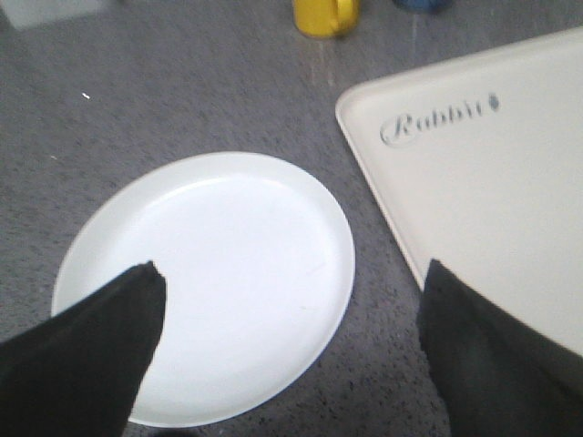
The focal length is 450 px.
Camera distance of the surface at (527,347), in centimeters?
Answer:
7.4 cm
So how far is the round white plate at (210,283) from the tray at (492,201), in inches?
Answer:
7.6 in
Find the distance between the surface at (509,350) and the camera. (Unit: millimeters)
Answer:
75 mm
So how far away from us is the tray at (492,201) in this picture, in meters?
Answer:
0.299 m
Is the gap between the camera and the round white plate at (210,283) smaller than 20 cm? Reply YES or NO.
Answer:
NO
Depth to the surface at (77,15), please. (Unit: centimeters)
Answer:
54.9 cm
